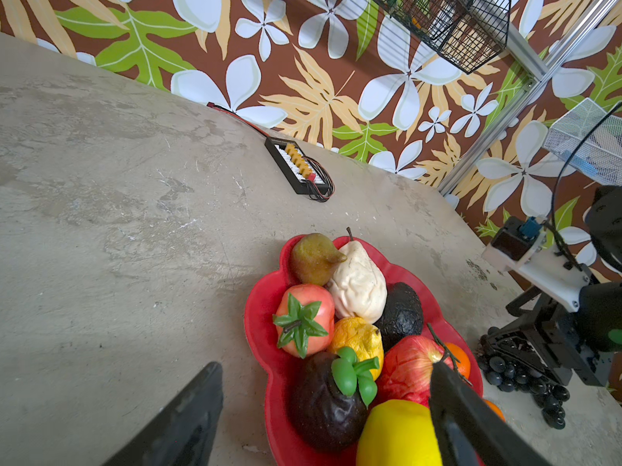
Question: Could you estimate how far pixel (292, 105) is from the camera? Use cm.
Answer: 59.4 cm.

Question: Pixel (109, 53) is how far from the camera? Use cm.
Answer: 46.1 cm.

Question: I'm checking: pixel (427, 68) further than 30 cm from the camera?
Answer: Yes.

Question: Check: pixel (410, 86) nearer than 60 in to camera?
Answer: Yes.

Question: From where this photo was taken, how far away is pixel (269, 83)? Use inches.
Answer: 21.7 in.

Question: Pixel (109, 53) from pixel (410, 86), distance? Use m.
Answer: 0.613 m.

